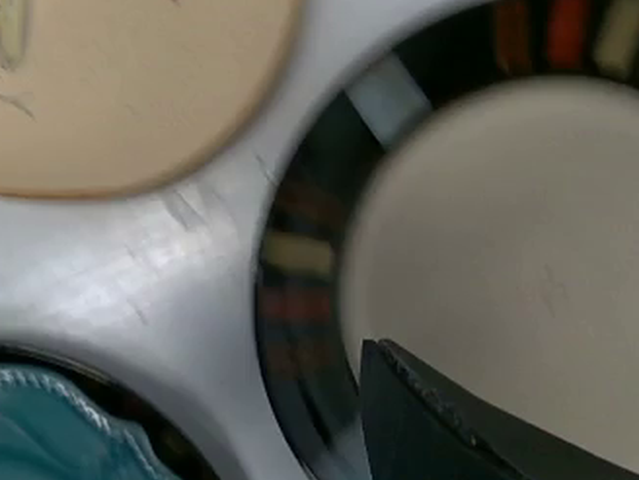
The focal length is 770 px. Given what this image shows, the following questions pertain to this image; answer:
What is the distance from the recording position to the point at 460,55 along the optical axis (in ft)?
0.94

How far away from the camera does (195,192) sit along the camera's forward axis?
29.8cm

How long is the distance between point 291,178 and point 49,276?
0.342ft

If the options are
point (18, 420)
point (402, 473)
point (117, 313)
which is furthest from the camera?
point (117, 313)

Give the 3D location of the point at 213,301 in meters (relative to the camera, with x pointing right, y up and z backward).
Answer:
(-0.042, -0.024, -0.297)

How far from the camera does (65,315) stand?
292 mm

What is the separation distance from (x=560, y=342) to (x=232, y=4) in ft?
0.58

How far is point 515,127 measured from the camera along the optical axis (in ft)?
0.98

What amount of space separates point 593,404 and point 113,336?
183 millimetres

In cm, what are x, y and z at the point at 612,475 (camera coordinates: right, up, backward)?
(3.2, -2.6, -8.9)

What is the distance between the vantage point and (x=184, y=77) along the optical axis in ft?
0.95

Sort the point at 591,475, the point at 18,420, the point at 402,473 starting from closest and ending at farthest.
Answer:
the point at 591,475, the point at 402,473, the point at 18,420

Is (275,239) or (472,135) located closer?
(275,239)

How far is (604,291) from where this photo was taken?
0.990ft

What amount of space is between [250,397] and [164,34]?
145mm

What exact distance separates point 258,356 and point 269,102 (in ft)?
0.33

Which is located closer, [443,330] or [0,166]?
[0,166]

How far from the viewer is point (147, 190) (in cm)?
29.6

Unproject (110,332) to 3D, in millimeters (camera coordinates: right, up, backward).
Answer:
(-83, -37, -293)

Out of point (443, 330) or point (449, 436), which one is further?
point (443, 330)

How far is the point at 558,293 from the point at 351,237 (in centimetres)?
8.0

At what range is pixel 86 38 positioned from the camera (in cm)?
29.0

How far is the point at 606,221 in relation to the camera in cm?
30.2
